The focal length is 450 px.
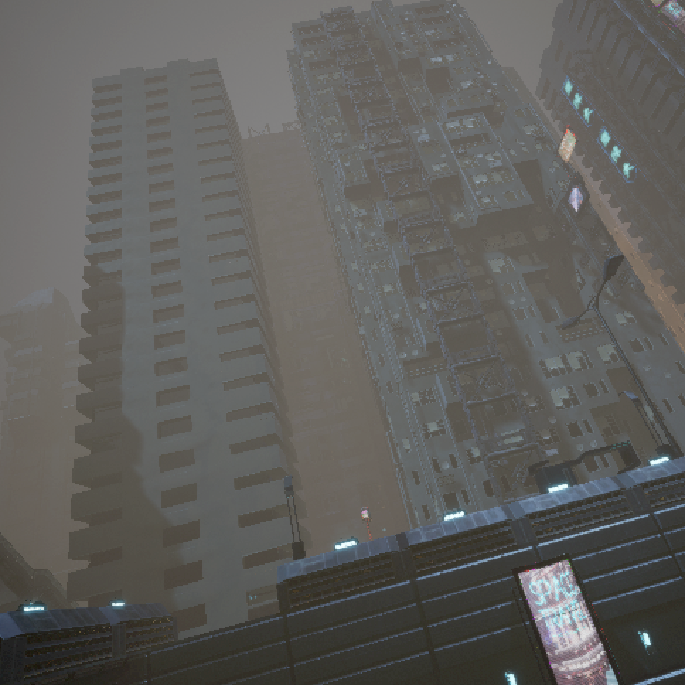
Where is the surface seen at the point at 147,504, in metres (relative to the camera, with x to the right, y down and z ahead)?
(-15.57, 13.12, 37.05)

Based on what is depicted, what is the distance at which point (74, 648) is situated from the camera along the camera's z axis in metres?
16.1

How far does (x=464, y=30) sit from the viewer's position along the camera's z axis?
65814mm

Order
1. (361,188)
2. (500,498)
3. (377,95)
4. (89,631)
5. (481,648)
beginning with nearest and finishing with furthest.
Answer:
(89,631) → (481,648) → (500,498) → (361,188) → (377,95)

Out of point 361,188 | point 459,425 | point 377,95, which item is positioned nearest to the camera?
point 459,425

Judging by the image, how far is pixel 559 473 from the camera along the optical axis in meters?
24.5

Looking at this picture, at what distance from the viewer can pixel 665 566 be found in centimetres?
1950

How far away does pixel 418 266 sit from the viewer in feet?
150

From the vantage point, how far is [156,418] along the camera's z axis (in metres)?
40.6

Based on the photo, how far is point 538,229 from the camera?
47.8 metres

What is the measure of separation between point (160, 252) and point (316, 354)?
116 feet

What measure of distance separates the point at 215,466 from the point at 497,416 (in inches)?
936

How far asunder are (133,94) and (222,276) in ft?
114

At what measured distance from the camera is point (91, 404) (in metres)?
41.8

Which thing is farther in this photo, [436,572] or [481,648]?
[436,572]

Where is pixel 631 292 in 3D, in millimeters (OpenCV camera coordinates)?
(28670, -4928, 43283)

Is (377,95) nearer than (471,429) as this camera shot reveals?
No

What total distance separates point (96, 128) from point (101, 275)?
2422cm

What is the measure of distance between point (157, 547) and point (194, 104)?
54989 millimetres

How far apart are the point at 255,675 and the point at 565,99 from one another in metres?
81.4

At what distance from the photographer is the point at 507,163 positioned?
48.6m

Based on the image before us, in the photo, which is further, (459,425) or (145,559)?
(459,425)

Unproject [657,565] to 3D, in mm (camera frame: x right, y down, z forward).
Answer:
(14476, 10242, 19555)
